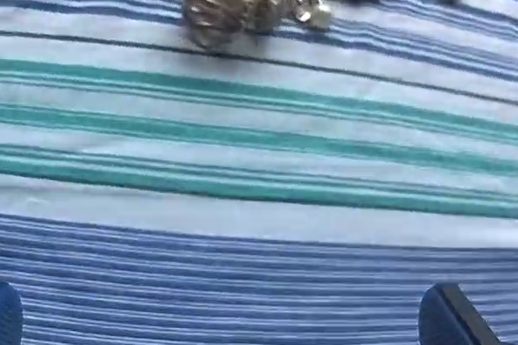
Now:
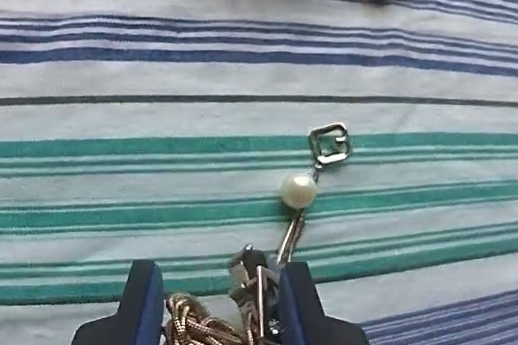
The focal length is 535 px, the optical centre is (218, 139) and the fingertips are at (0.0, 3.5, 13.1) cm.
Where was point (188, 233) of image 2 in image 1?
[168, 144]
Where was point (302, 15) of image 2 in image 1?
[285, 4]
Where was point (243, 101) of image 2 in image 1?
[229, 58]
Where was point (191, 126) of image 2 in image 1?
[184, 69]
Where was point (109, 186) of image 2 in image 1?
[113, 102]
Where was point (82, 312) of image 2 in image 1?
[69, 189]
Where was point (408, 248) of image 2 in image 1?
[360, 189]
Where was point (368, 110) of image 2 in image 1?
[335, 79]
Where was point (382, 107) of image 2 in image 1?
[348, 78]
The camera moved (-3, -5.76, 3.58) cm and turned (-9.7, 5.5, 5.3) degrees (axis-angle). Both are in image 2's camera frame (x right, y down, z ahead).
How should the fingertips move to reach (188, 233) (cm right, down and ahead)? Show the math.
In image 1: (168, 144)
Lens distortion: small
With the camera's turn undone = (168, 144) rotated by (9.7, -5.5, -5.3) degrees = (111, 59)
Parallax in y = 59 − 233 = -174 px
Pixels from centre = 59 − 139 = -80 px
Depth = (focal length × move down − pixels from centre × move ahead) / parallax = (535 × (-5.76) − (-80) × 3.58) / (-174) = (-3081.6 − (-286.4)) / (-174) = -2795.2 / (-174) = 16.1 cm
Right of the camera = (x − centre x) × depth / focal length = (188 − 218) × 16.1 / 535 = -0.9 cm
Down from the camera = (y − centre y) × depth / focal length = (233 − 139) × 16.1 / 535 = 2.8 cm
From the fingertips = (right, down, depth) − fingertips = (-0.9, 2.8, 16.1) − (0.0, 3.5, 13.1) = (-0.9, -0.7, 3.0) cm
Between the fingers? no
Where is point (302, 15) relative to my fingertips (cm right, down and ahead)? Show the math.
In image 1: (285, 4)
Lens distortion: small
With the camera's turn undone = (285, 4) rotated by (9.7, -5.5, -5.3) degrees = (218, -100)
Parallax in y = -100 − 15 = -115 px
Pixels from centre = -100 − 139 = -239 px
Depth = (focal length × move down − pixels from centre × move ahead) / parallax = (535 × (-5.76) − (-239) × 3.58) / (-115) = (-3081.6 − (-855.62)) / (-115) = -2225.98 / (-115) = 19.4 cm
Right of the camera = (x − centre x) × depth / focal length = (302 − 218) × 19.4 / 535 = 3.0 cm
Down from the camera = (y − centre y) × depth / focal length = (15 − 139) × 19.4 / 535 = -4.5 cm
From the fingertips = (right, down, depth) − fingertips = (3.0, -4.5, 19.4) − (0.0, 3.5, 13.1) = (3.0, -8.0, 6.3) cm
Between the fingers? no
